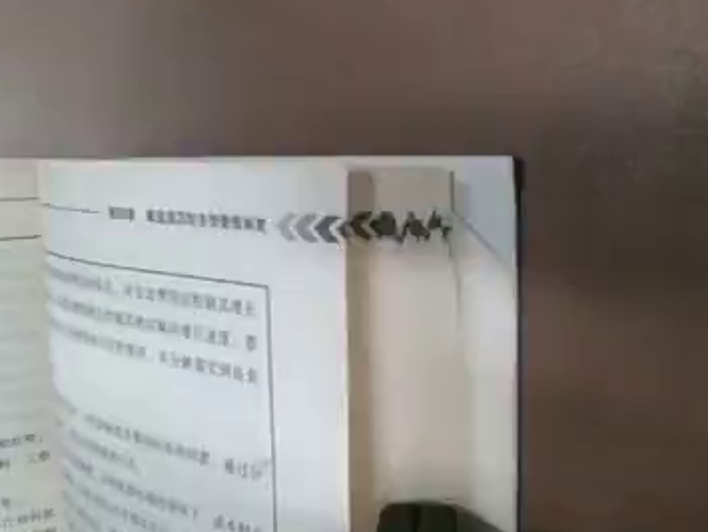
The z-distance from the camera to the spot at (503, 174) is 13.0 centimeters.
The z-distance from the camera to the spot at (567, 487) is 12.9 centimeters.
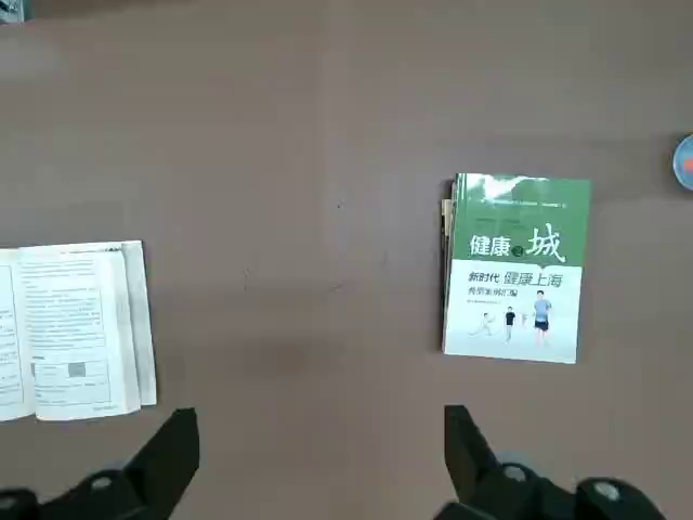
The z-distance from the camera to the spot at (552, 363) is 59.3 centimeters.
The z-distance from the camera to the spot at (271, 148) is 58.3 centimeters.
